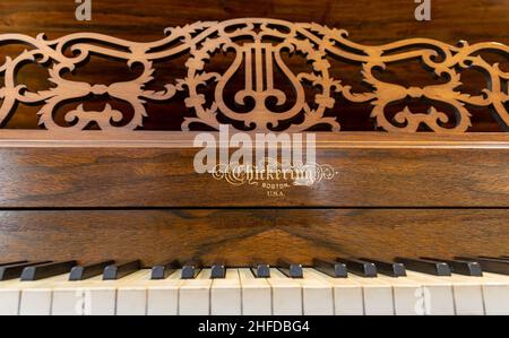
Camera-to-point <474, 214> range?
About 23 in.
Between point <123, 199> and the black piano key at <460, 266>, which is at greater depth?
Point <123, 199>.
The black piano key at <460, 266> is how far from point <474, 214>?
About 4 in.
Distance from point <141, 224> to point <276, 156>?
About 6 in.
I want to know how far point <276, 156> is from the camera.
About 24 in.
